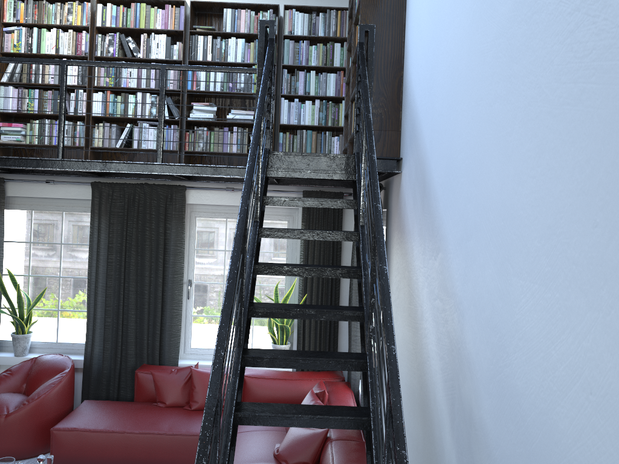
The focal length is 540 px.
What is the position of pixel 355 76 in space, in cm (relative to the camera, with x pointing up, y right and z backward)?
(99, 34, -395)

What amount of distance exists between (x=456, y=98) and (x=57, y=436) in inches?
160

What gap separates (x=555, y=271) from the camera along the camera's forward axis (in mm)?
1243

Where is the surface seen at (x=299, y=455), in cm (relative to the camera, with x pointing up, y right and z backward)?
(-171, -7, -372)

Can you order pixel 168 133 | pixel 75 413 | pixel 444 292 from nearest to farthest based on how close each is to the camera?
pixel 444 292 < pixel 75 413 < pixel 168 133

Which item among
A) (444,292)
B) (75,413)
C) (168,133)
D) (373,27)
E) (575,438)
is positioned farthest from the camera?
(168,133)

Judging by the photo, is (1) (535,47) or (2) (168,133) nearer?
(1) (535,47)

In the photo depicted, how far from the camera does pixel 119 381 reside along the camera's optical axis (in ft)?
17.3

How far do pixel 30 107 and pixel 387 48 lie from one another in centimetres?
360

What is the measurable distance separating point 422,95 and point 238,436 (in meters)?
3.03

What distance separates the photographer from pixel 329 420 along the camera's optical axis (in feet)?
6.84

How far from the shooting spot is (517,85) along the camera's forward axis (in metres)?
1.52

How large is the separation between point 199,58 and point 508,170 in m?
4.17

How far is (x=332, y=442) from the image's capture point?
3.66 m

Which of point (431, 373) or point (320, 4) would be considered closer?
point (431, 373)

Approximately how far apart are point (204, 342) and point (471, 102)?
4.33m

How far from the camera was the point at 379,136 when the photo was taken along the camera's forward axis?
341cm

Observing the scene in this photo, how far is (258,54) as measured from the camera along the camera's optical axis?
11.0 ft

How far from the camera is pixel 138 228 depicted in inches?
209

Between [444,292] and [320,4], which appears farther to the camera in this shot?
[320,4]

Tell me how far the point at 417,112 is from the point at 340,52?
2.47 m

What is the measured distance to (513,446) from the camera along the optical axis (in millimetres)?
1439

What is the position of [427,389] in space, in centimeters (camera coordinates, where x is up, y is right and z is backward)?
(-81, 54, -244)
